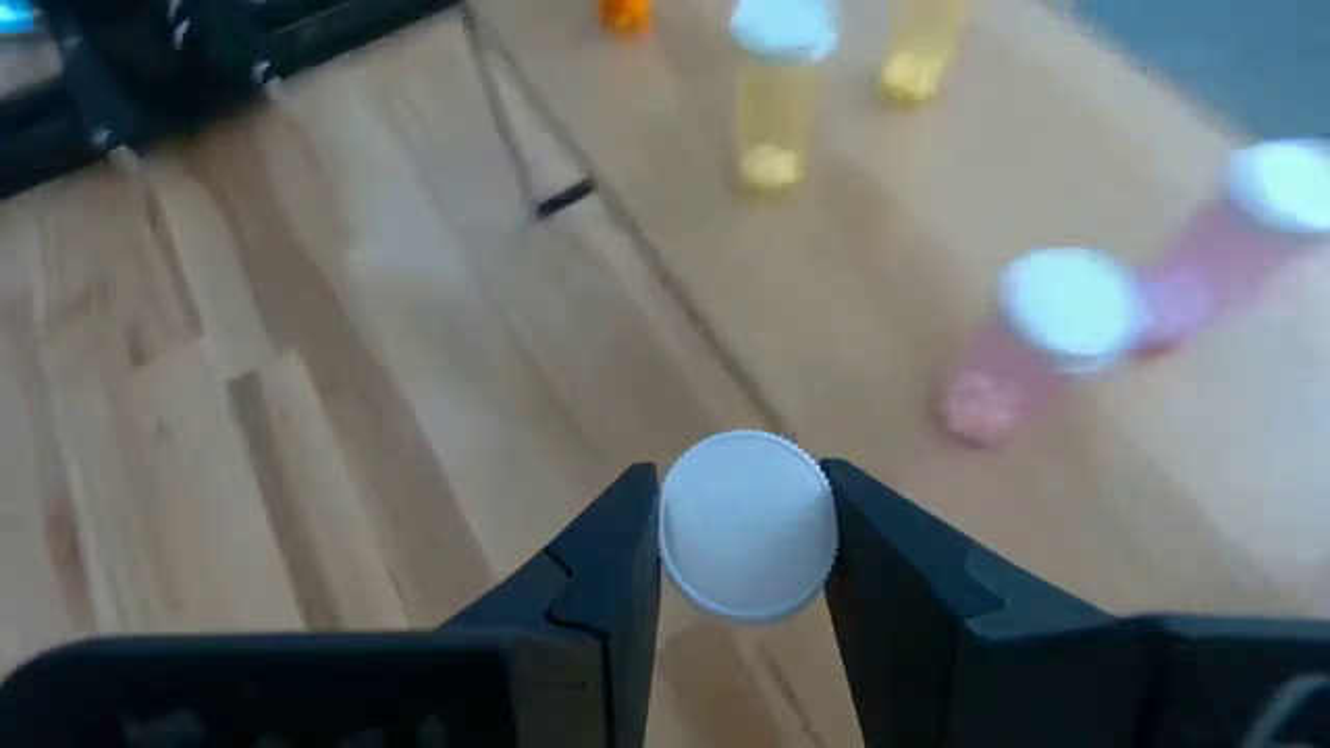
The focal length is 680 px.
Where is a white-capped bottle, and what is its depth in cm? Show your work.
Location: (751, 526)
Edges: (749, 431), (749, 622)
Apparent size = 622 - 431 = 191 px
True size ≈ 2.6 cm
Distance from the camera = focal length * true size / apparent size = 680 * 2.6 / 191 = 9.3 cm
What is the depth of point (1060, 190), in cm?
22.3
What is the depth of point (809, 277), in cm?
21.4
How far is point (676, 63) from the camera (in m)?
0.26
